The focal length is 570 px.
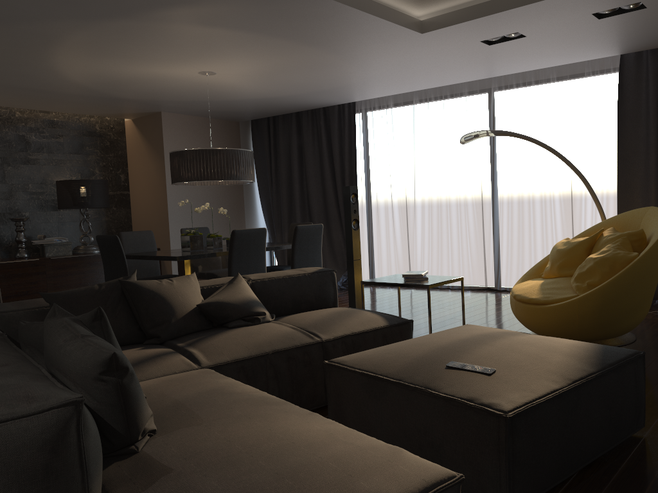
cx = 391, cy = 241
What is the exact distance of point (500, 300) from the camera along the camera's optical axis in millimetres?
6357

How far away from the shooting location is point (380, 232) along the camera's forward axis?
783 centimetres

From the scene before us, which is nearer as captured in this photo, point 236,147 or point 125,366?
point 125,366

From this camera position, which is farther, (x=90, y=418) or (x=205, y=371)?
(x=205, y=371)

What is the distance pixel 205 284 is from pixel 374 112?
4.80 meters

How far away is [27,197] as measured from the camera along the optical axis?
709cm

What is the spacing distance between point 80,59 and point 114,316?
3088 mm

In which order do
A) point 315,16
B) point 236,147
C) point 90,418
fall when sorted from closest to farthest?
1. point 90,418
2. point 315,16
3. point 236,147

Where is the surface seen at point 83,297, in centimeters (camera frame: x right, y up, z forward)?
(-158, -29, 290)

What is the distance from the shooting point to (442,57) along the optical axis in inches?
212

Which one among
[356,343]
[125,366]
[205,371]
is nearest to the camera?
[125,366]

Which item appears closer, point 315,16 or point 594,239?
point 315,16

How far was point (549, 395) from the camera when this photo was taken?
6.73 feet

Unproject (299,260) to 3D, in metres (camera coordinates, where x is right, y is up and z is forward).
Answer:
(-0.87, -0.18, 5.32)

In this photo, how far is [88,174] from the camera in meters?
7.68

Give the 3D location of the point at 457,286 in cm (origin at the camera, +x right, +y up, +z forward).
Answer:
(85, -59, 730)

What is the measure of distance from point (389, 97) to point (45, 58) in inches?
159

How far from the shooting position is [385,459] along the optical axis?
60.0 inches

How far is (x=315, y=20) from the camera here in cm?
419

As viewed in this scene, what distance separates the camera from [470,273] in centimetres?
719

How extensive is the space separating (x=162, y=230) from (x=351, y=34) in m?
4.43

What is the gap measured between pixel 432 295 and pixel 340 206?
2.00 metres

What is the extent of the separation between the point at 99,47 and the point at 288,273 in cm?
256
